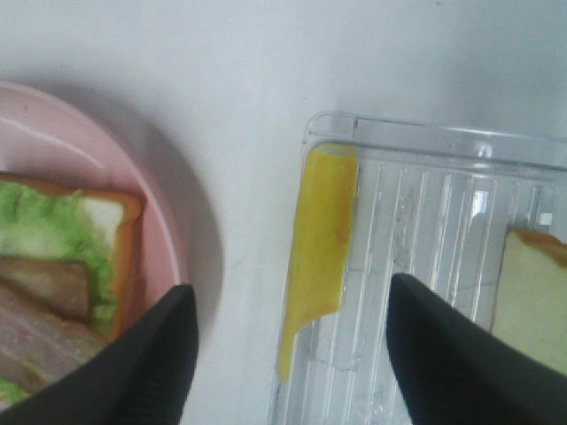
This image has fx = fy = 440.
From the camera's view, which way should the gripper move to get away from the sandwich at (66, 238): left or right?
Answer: right
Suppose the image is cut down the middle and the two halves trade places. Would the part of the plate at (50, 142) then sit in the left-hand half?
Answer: no
